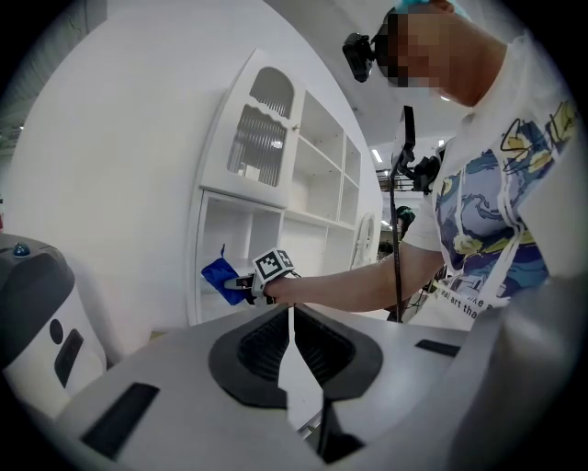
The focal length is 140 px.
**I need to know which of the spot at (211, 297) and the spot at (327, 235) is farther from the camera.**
It would be the spot at (327, 235).

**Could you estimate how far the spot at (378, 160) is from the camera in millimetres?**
4043 millimeters from the camera.

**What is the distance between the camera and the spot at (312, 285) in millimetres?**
I'd say 301 millimeters.

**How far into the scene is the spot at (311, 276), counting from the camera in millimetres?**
I'd say 1085 millimeters.

